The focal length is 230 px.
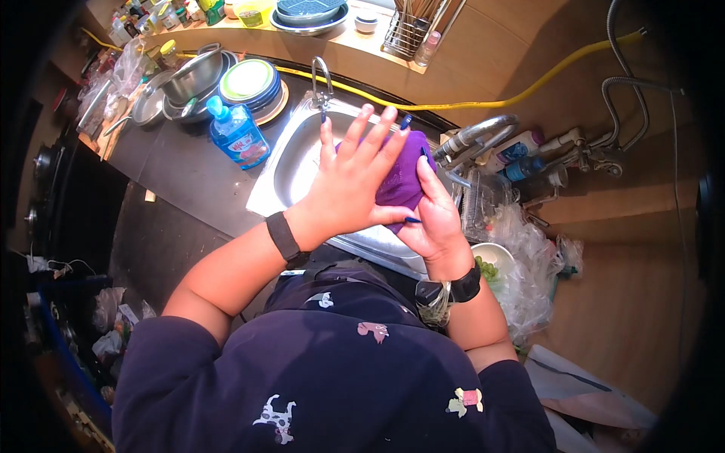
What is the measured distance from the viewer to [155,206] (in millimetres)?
1251

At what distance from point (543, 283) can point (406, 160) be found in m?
0.688

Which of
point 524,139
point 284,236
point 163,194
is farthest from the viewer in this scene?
point 163,194

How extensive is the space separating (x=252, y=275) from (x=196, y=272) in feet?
0.266

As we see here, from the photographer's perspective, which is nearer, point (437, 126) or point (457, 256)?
point (457, 256)

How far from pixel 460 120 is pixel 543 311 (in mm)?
648

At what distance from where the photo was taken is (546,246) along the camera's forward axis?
51.7 cm

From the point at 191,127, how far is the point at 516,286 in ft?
3.950

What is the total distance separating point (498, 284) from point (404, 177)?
56.3 cm

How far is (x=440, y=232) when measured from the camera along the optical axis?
0.246m

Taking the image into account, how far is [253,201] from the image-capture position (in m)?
0.616

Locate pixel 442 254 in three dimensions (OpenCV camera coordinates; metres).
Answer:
(0.101, 0.031, 0.266)

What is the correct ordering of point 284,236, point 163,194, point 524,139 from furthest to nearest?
point 163,194, point 524,139, point 284,236

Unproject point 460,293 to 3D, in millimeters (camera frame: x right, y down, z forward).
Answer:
(128, 82, 267)

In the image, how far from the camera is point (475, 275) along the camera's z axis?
10.52 inches

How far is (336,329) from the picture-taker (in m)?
0.219

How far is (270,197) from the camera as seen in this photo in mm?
624

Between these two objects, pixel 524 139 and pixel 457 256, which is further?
pixel 524 139

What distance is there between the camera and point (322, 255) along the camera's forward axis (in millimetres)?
649

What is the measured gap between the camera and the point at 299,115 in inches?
25.46

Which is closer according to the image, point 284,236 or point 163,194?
point 284,236

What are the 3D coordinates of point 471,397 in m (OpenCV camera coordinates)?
(0.106, 0.159, 0.157)

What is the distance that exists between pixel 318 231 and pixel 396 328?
5.59 inches
